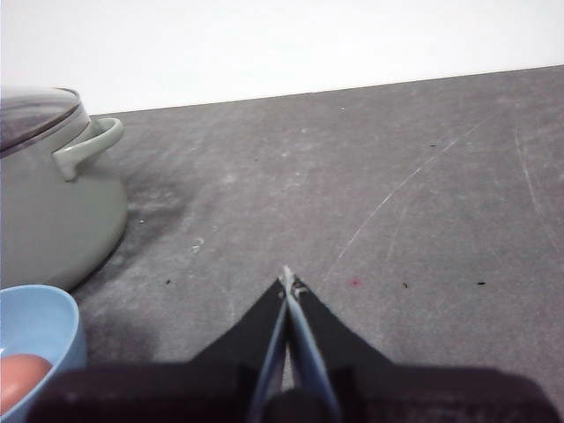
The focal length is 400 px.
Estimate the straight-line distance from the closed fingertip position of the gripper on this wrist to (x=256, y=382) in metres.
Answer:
0.061

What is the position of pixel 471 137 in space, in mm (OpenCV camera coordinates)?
(223, -88, 487)

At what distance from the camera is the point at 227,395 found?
52 mm

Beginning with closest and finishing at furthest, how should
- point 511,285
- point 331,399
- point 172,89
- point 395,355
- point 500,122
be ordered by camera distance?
point 331,399 → point 395,355 → point 511,285 → point 500,122 → point 172,89

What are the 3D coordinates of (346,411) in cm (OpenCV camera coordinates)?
(0.9, 3.2, 6.3)

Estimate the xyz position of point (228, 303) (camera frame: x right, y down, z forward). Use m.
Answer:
(-0.047, 0.073, 0.310)

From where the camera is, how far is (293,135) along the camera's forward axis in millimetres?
584

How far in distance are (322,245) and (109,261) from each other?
203 mm

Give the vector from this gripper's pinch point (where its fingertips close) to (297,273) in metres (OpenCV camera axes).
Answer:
(0.007, 0.026, 0.193)

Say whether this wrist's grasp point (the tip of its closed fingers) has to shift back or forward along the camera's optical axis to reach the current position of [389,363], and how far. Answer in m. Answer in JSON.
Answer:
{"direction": "back", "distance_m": 0.051}

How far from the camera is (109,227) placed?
35.7cm

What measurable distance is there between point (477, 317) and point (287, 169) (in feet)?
0.940

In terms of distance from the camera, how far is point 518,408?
5.3 centimetres

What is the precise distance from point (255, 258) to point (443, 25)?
0.542 meters

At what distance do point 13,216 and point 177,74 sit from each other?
1.829 ft

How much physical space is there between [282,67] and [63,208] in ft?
1.721

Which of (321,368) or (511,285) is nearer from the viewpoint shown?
(321,368)

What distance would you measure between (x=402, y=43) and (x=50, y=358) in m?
0.665

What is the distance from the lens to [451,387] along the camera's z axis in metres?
0.054

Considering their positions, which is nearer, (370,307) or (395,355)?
(395,355)

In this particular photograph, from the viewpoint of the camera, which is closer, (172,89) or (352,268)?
(352,268)

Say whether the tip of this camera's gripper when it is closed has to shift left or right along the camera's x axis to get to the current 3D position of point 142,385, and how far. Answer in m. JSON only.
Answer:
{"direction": "left", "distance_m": 0.019}

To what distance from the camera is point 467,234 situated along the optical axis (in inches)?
13.18

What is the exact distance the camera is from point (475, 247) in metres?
0.321

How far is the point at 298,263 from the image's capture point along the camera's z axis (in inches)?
13.25

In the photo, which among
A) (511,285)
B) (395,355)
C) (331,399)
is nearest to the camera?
(331,399)

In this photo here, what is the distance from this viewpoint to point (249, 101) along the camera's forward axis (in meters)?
0.760
